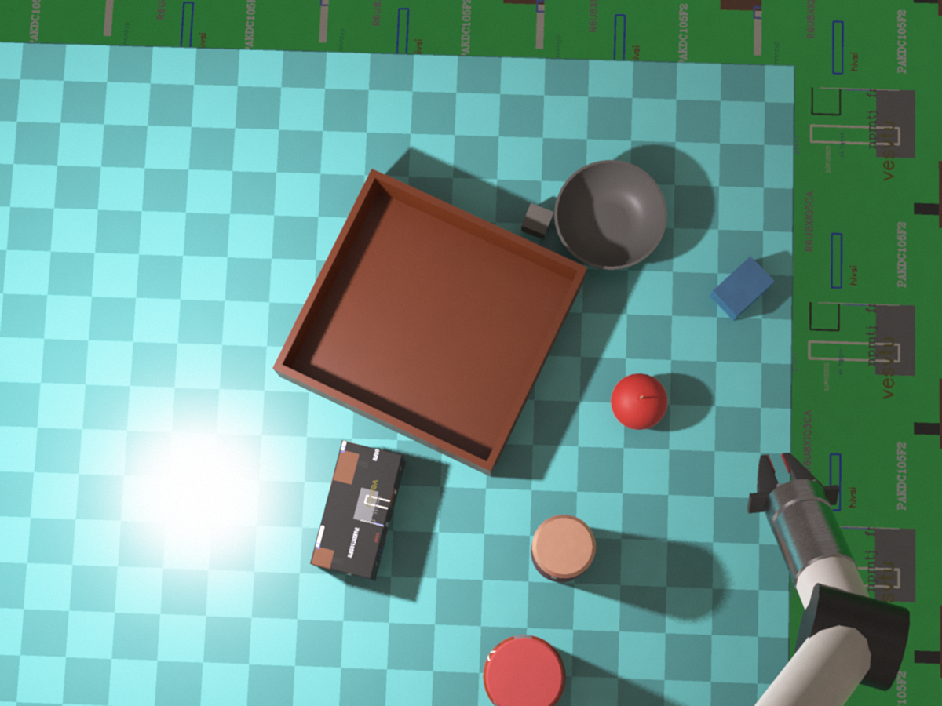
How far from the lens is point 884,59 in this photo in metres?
3.097

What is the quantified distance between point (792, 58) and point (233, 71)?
1277 millimetres

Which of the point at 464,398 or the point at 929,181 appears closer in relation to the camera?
the point at 464,398

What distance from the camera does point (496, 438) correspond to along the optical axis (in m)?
2.052

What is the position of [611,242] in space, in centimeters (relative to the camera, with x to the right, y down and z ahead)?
(15.9, -12.4, 208.5)

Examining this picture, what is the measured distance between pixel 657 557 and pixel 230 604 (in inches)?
18.59

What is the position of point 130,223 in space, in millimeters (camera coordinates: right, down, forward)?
(-387, -148, 2103)

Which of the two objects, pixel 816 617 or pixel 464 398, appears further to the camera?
pixel 464 398

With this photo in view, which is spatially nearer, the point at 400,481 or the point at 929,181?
the point at 400,481

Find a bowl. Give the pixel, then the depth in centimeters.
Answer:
(610, 214), 209.0 centimeters

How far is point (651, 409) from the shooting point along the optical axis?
200.3cm

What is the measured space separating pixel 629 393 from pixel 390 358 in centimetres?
27.3

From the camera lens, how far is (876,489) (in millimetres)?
2982

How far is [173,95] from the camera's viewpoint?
212.7cm

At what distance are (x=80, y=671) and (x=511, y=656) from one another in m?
0.495

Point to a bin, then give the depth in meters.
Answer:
(430, 322), 2.075 meters

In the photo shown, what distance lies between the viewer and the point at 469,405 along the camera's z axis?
6.756 feet

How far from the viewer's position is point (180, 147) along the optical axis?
2.116 meters

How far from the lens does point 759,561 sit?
2.028 m
